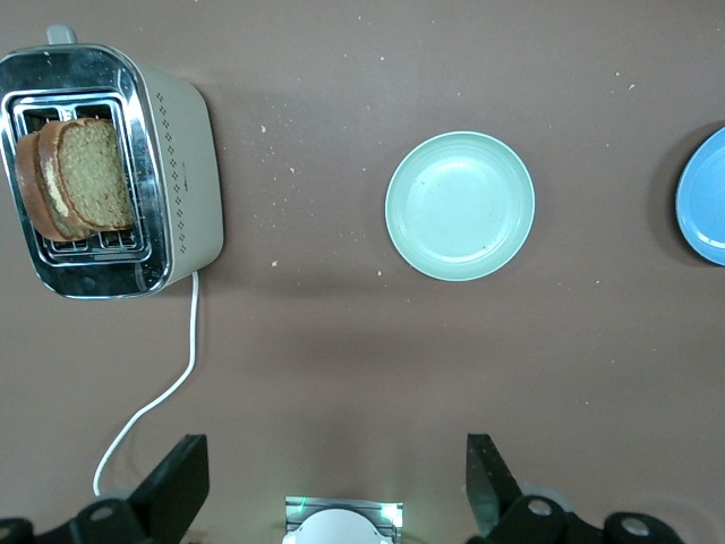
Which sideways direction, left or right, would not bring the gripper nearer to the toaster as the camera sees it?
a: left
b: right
b
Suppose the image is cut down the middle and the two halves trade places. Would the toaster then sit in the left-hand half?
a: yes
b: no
b
